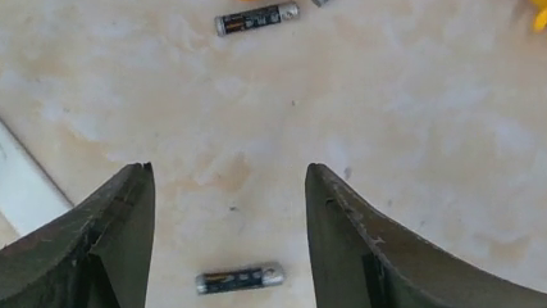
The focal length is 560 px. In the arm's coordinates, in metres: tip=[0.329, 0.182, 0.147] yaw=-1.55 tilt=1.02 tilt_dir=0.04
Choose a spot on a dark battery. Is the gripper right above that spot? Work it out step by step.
Dark battery: at (276, 13)
Going straight down, the gripper lands at: (240, 179)
Gap right in the picture ≈ 0.018 m
Gap up in the picture ≈ 0.082 m
Picture right, in the arm's axes = (cos(yaw), sin(yaw)) = (cos(-1.55), sin(-1.55)) = (0.021, -1.000)
Picture up, in the arm's axes = (-sin(yaw), cos(yaw)) = (1.000, 0.021)
Move = gap right × picture right + gap up × picture up = 0.018 × (0.021, -1.000) + 0.082 × (1.000, 0.021) = (0.082, -0.016) m
New position = tip + move = (0.329, 0.182) + (0.082, -0.016) = (0.411, 0.166) m
Length of the move = √(0.082² + (-0.016)²) = 0.084 m
Lined up (within 0.02 m)? 0.084 ≥ 0.02, so no
